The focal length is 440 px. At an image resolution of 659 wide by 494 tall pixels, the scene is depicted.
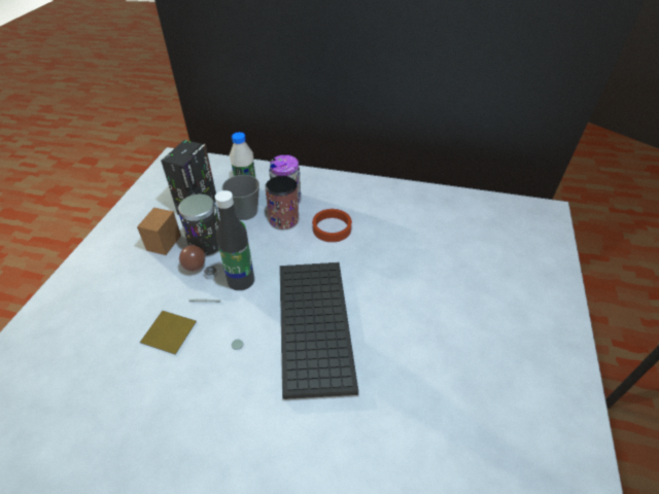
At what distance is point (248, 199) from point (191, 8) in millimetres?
563

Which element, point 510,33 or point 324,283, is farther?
point 510,33

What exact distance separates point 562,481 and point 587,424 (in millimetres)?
110

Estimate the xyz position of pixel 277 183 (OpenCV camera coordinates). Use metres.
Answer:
(-0.119, -0.144, 1.001)

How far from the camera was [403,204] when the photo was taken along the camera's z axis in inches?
44.17

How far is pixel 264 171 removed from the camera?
4.009ft

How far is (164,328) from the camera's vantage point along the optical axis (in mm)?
847

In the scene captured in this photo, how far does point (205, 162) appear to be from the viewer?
3.396 feet

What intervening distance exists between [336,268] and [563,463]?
506mm

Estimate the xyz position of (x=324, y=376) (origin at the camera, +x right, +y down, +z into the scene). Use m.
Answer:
(-0.009, 0.224, 0.768)

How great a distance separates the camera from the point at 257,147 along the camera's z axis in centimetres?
141.1

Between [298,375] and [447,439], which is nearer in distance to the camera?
[447,439]

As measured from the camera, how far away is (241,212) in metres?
1.053

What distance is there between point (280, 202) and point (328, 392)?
1.429 feet

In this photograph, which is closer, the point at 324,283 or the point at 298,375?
the point at 298,375

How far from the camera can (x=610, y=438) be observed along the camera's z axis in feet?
2.374

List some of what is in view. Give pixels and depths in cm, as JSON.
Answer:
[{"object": "tile", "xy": [168, 331], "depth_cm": 84.2}, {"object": "ball", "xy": [192, 258], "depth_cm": 91.9}, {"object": "bottle", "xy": [234, 245], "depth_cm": 82.6}, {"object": "jar", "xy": [200, 222], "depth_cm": 91.6}]

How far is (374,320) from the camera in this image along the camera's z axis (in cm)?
87.3
